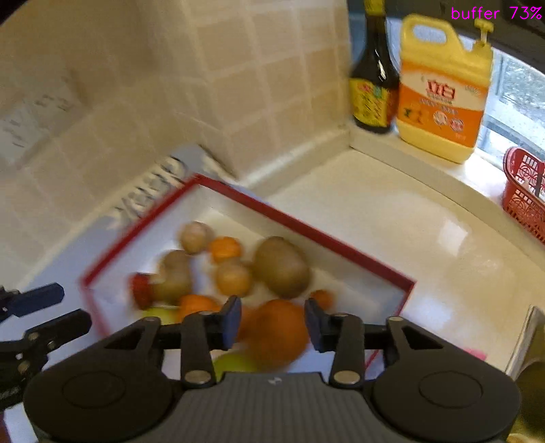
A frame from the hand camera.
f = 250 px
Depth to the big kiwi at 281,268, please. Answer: 9.4 inches
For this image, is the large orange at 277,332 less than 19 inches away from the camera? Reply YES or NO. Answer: YES
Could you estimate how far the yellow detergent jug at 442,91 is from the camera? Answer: 10.1 inches
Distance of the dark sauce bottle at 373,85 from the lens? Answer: 13.2 inches
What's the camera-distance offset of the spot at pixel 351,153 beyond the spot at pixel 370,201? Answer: 3.2 inches
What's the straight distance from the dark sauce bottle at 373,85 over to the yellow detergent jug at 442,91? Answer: 4.7 inches
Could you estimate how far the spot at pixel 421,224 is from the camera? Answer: 12.7 inches
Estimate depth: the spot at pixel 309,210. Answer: 14.8 inches
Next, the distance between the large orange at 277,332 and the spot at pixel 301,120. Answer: 12.5 inches
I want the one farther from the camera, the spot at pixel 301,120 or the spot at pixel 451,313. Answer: The spot at pixel 301,120
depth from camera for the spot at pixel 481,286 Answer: 9.7 inches
